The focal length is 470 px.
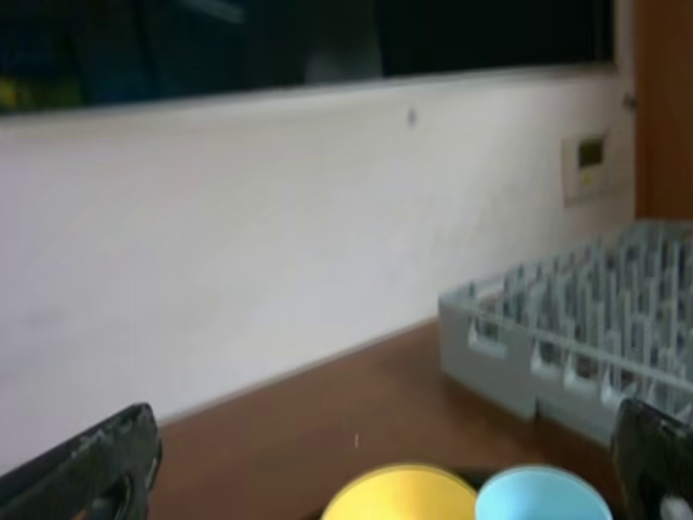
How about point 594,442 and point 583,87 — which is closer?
point 594,442

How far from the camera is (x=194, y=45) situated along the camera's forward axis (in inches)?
23.31

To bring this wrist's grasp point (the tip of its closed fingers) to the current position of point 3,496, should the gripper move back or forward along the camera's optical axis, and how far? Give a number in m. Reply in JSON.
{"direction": "back", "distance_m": 0.030}

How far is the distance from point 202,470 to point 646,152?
104.4cm

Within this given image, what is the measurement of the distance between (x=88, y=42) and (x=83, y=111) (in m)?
0.077

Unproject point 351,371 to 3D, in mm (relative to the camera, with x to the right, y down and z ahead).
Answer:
(9, 159, 670)

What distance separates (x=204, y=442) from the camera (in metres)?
0.568

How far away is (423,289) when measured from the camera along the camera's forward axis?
31.00 inches

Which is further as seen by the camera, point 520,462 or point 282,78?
point 282,78

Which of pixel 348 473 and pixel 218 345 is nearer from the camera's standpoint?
pixel 348 473

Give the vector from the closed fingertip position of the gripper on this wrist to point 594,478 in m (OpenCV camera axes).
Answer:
(0.211, 0.160, 0.298)

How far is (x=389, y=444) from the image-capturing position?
0.500 metres

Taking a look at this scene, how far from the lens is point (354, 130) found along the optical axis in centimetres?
69.1

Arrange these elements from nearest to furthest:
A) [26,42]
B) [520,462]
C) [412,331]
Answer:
[520,462], [26,42], [412,331]

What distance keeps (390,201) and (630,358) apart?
40.0 cm

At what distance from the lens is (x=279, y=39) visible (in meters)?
0.634

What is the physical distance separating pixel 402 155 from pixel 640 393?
481mm

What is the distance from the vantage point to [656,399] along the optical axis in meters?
0.360

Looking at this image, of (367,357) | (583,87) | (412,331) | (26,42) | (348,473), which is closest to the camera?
(348,473)

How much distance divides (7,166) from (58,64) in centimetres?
12.4

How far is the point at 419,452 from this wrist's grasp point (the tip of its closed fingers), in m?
0.422

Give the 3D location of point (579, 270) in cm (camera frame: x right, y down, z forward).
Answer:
(35.8, 1.7, 68.7)

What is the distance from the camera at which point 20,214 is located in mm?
538

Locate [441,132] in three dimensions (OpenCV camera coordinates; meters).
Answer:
(0.157, -0.210, 0.759)

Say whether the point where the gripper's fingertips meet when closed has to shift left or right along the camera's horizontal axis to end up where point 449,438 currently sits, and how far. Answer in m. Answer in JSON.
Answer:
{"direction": "right", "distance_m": 0.102}

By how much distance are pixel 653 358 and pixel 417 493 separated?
0.374m

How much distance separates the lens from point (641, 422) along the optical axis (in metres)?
0.080
